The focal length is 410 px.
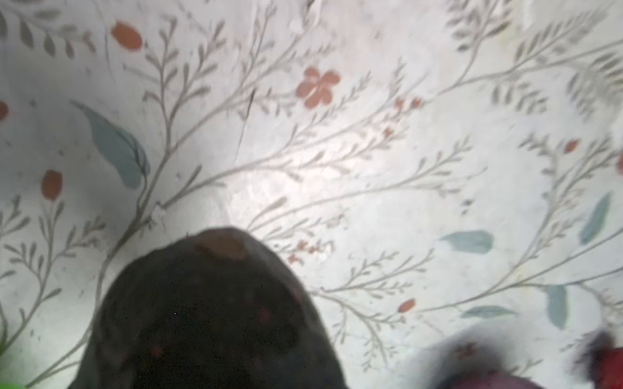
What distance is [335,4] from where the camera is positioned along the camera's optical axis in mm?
131

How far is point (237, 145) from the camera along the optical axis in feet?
0.441

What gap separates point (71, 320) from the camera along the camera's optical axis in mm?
133

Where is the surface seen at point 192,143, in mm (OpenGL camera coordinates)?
(-39, 15, -128)

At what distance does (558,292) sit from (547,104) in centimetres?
8.9

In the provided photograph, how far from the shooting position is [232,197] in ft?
0.462

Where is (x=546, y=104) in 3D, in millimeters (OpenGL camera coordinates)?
(83, 32, -180)

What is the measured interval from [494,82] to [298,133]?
0.242 ft

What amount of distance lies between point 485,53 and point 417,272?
0.269ft

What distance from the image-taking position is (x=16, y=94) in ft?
0.327

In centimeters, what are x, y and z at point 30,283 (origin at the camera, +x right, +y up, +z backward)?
(-9.4, -2.9, -12.2)

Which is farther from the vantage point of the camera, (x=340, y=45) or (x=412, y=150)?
(x=412, y=150)

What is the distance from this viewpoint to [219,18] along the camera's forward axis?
11.7 centimetres

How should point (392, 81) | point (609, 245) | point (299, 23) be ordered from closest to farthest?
point (299, 23) → point (392, 81) → point (609, 245)

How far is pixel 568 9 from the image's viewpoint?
0.167 metres

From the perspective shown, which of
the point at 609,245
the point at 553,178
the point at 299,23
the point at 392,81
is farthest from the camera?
the point at 609,245

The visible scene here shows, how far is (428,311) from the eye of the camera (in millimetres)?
200

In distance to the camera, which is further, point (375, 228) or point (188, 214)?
point (375, 228)

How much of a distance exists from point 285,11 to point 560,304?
0.187m

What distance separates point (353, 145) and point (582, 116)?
0.311 feet

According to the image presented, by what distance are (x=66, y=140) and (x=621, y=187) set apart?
223mm

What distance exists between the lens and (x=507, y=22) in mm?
158

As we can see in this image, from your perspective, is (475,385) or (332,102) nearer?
(332,102)
